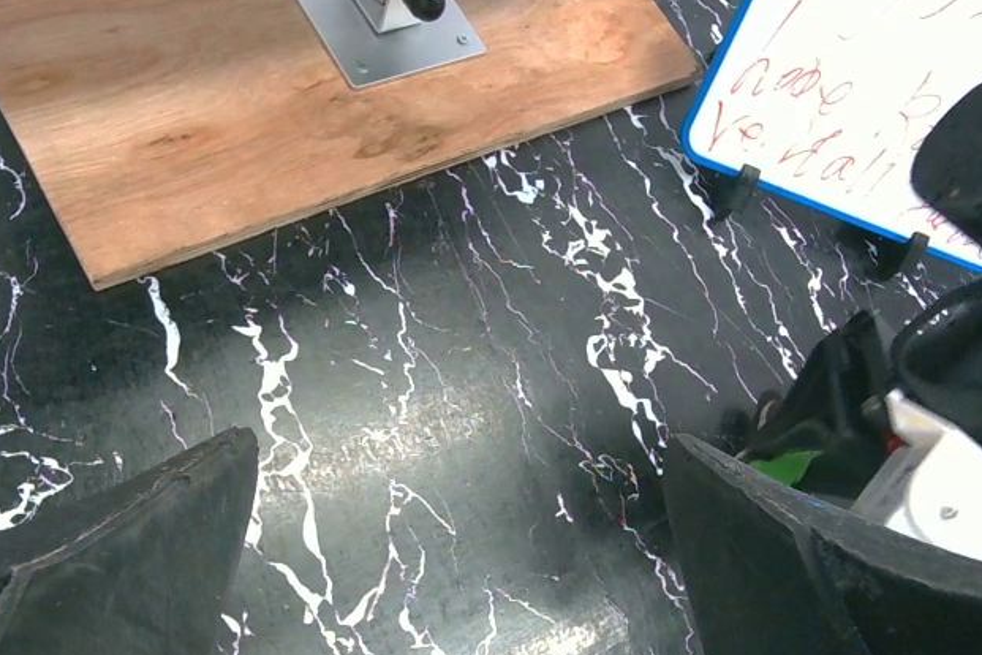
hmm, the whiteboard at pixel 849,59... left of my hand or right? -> right
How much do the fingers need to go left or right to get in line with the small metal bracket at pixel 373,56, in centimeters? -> 5.3 to the left
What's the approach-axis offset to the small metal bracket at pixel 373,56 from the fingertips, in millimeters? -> 318
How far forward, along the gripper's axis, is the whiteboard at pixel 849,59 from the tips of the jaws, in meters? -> 0.350
